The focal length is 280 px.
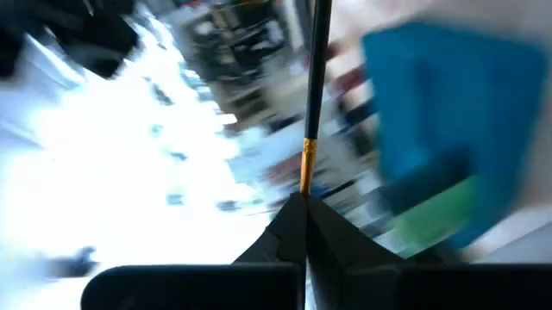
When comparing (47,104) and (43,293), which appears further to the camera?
(47,104)

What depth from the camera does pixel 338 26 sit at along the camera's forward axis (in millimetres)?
545

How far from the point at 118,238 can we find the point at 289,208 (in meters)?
3.53

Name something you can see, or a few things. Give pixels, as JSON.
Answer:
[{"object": "dark-handled brush", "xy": [315, 77]}]

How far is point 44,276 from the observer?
87.88 inches

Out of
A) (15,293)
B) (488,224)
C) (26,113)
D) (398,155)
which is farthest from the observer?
(26,113)

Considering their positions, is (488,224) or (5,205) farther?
(5,205)

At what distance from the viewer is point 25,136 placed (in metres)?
2.62

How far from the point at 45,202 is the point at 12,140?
63.6 centimetres

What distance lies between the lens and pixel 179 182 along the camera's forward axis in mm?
3191

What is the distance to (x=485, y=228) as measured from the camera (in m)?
0.33

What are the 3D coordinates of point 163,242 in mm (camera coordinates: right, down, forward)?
(-1374, 1016, 3320)

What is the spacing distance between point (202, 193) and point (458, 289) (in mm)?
3376

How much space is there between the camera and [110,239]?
2933mm

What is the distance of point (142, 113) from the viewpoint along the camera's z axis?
9.488ft

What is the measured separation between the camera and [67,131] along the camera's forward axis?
2.83m

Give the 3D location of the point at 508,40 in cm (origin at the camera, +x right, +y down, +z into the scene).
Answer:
(19.3, -9.9, 23.1)

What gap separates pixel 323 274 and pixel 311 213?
19 mm
